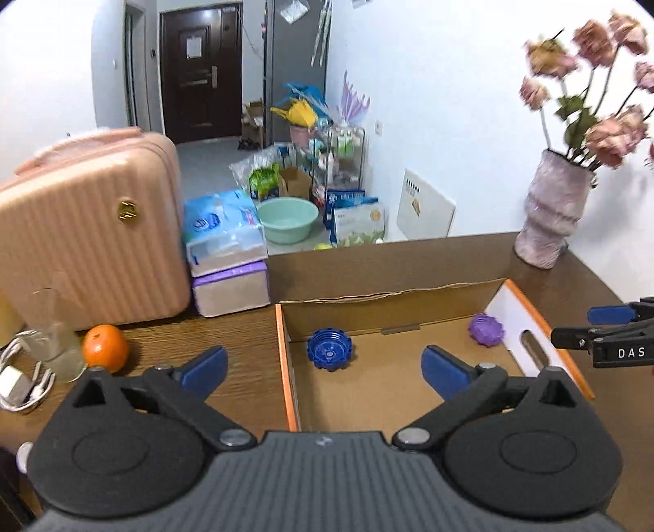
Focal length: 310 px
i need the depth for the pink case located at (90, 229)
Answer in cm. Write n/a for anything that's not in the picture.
26.0 cm
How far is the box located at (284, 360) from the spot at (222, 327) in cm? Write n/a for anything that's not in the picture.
15.3 cm
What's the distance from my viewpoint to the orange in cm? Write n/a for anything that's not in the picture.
28.4 cm
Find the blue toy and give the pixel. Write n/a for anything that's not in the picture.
(330, 349)
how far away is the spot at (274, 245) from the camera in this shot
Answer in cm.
186.9 cm
